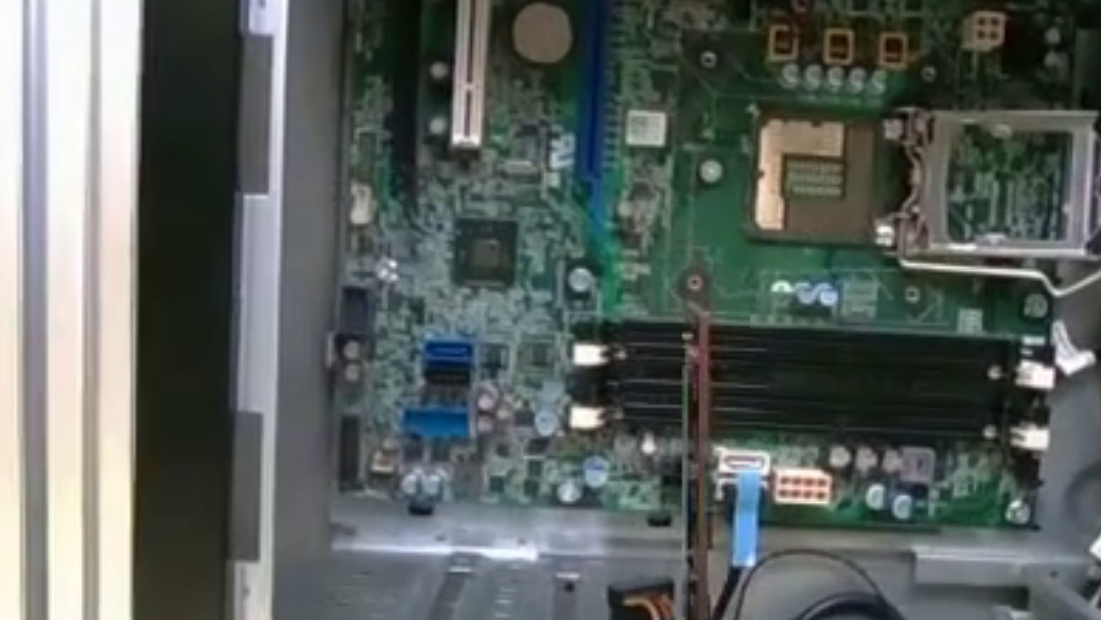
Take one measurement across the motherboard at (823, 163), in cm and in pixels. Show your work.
Physical span ≈ 24.4 cm
Edges: (349, 141), (1095, 176)
Apparent span = √((1095 - 349)² + (176 - 141)²) = 747 px
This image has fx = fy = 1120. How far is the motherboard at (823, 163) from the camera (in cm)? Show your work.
Distance from the camera = focal length · physical span / apparent span = 1120 · 24.4 / 747 = 36.6 cm
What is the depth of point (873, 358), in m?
0.38
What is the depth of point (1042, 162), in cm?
38.0
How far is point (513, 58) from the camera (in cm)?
37.3
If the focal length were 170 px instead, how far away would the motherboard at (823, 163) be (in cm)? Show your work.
Distance from the camera = focal length · physical span / apparent span = 170 · 24.4 / 747 = 5.6 cm
